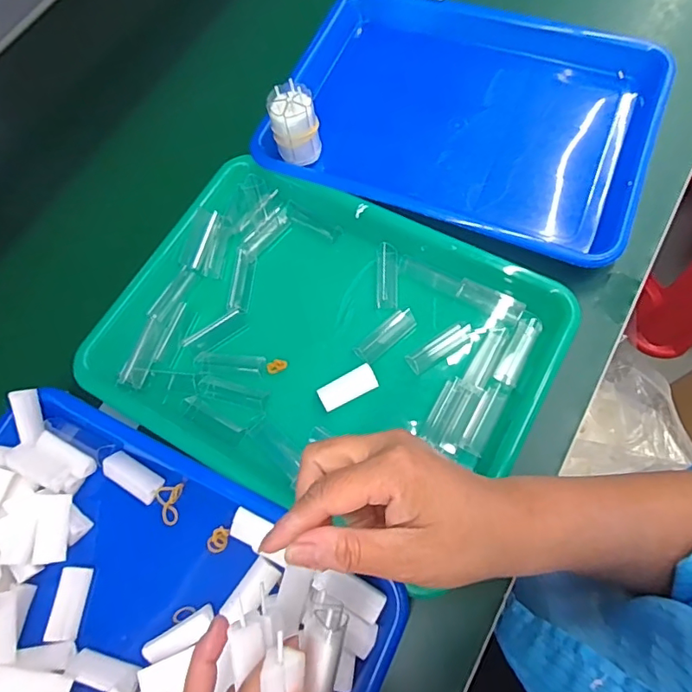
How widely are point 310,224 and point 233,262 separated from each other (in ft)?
0.248

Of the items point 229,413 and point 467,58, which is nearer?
point 229,413

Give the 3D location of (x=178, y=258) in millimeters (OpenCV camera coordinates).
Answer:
(-146, -77, 444)

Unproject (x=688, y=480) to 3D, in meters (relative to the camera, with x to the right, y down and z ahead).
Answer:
(0.199, 0.078, 0.296)

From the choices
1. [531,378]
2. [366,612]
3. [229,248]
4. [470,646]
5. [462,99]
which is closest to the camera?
[366,612]

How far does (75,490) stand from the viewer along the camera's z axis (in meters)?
0.383

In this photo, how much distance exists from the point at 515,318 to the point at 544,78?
0.823 ft

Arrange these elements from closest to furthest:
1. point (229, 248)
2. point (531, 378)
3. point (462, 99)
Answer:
point (531, 378)
point (229, 248)
point (462, 99)

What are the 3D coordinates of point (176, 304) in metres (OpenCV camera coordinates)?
(-0.145, -0.035, 0.435)

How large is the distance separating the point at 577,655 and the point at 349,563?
122mm

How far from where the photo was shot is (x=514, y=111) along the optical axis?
48.0cm

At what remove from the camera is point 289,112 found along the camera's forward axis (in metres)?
0.428

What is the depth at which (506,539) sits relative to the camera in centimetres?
24.2

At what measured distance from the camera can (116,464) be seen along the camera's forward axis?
385mm

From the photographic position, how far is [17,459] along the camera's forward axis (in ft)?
1.242

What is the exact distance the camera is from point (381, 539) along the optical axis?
0.769 ft

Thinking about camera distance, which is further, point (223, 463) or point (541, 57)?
point (541, 57)

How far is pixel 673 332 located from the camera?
3.538 ft

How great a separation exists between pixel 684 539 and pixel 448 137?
0.380m

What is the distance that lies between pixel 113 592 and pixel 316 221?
0.330 m

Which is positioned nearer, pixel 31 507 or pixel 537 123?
pixel 31 507

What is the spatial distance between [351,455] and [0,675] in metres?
0.261

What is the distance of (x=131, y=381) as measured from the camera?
0.403 metres
